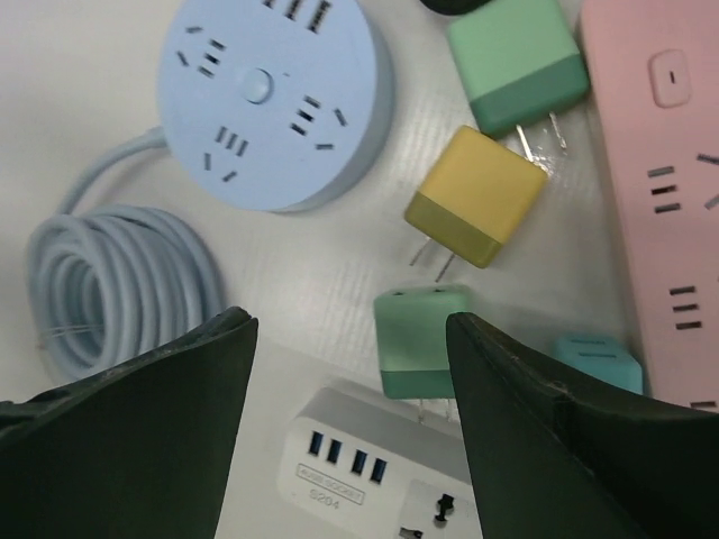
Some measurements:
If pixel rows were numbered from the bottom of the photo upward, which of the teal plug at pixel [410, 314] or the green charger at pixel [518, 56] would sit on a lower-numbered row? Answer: the teal plug
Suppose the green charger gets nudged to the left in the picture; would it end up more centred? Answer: yes
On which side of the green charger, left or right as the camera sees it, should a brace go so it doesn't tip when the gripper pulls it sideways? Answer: left
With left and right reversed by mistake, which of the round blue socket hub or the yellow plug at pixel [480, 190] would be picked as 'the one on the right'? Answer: the round blue socket hub
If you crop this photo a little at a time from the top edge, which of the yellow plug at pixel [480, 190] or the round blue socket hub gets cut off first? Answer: the round blue socket hub
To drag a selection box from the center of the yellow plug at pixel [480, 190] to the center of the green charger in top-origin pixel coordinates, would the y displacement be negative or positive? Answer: negative
